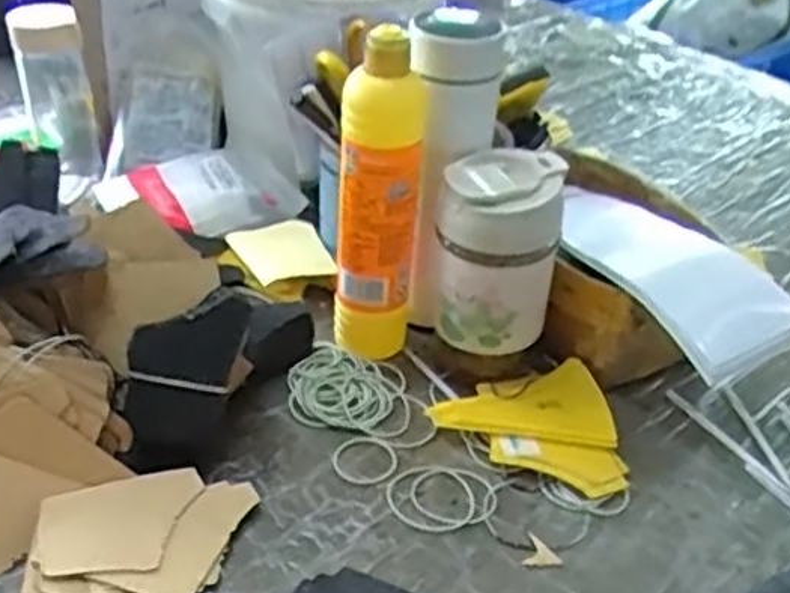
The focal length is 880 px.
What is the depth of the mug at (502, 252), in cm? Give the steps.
Endpoints: (506, 148), (485, 356)
Actual span ≈ 14.6 cm
Span in the image = √((506 − 485)² + (356 − 148)²) = 209 px
Distance from the camera = focal length × actual span / span in the image = 880 × 14.6 / 209 = 61.5 cm
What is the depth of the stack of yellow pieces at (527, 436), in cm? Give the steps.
Endpoints: (436, 427), (596, 380)
Actual span ≈ 11.4 cm
Span in the image = √((596 − 436)² + (427 − 380)²) = 167 px
Distance from the camera = focal length × actual span / span in the image = 880 × 11.4 / 167 = 60.1 cm
